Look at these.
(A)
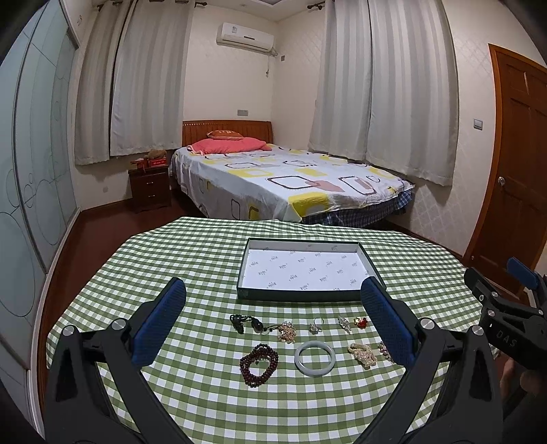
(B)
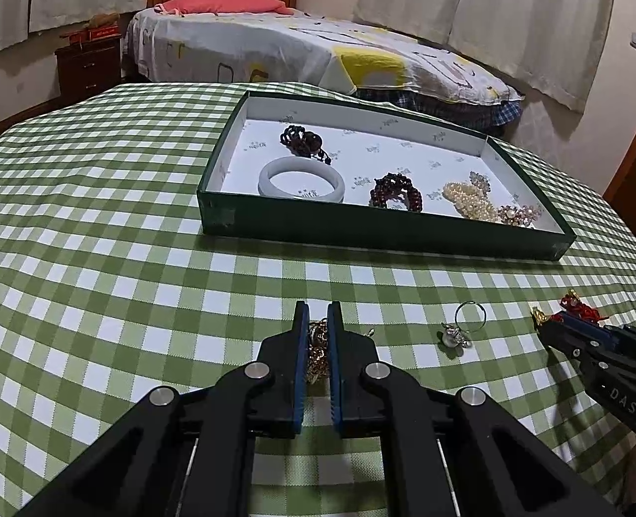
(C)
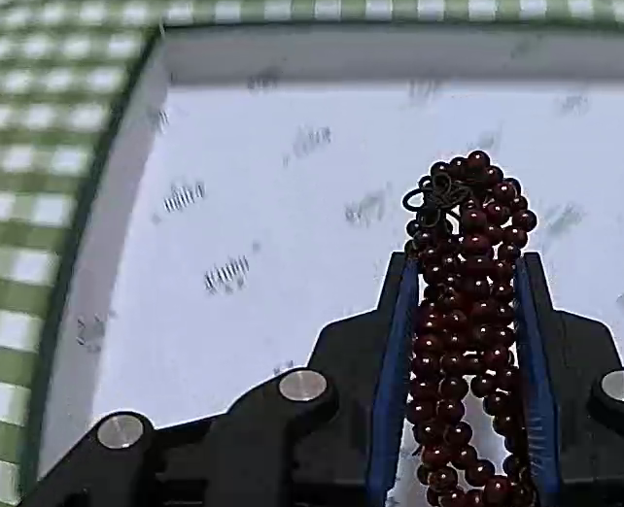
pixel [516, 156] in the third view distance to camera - 23.9cm
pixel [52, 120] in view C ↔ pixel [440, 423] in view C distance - 24.2cm
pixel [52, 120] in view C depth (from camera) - 27.3cm
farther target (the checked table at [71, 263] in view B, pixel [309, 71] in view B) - pixel [309, 71] in view B
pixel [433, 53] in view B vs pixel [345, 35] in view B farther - pixel [433, 53] in view B
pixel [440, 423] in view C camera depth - 10.9cm
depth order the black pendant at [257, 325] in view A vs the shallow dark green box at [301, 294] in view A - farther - the shallow dark green box
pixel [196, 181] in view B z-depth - 22.9cm
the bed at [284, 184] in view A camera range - 98.4cm
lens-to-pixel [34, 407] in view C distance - 15.5cm
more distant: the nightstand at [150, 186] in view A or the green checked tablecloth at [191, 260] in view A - the nightstand
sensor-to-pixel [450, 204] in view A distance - 133.0cm
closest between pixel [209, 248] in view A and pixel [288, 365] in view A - pixel [288, 365] in view A
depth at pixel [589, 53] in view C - 25.2cm
